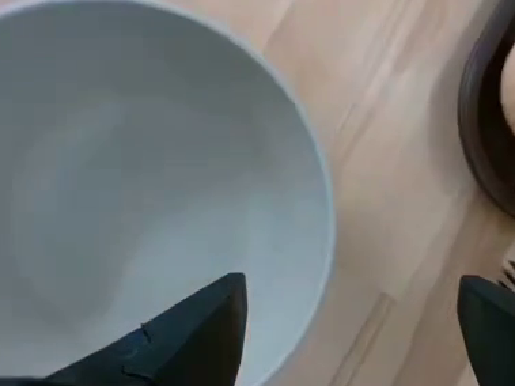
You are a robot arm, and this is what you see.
> To move the white bowl at [103, 165] toward the frame edge it is already nearest, should the wrist yaw right or left?
Right.
> On which side should I place a label so it sits over the white bowl at [103, 165], left or right?
Left.
